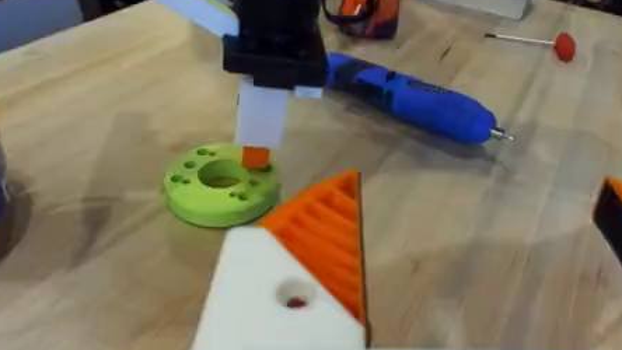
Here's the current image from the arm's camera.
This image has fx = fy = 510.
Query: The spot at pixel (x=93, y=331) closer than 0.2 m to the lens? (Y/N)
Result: N
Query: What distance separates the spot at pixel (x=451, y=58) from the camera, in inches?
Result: 26.0 in
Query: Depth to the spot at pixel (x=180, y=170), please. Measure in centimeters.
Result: 42.2 cm
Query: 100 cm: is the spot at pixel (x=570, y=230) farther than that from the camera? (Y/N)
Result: N
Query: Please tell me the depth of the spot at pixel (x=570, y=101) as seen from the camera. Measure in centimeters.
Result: 58.2 cm
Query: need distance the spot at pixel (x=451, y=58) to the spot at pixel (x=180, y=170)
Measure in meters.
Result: 0.405 m
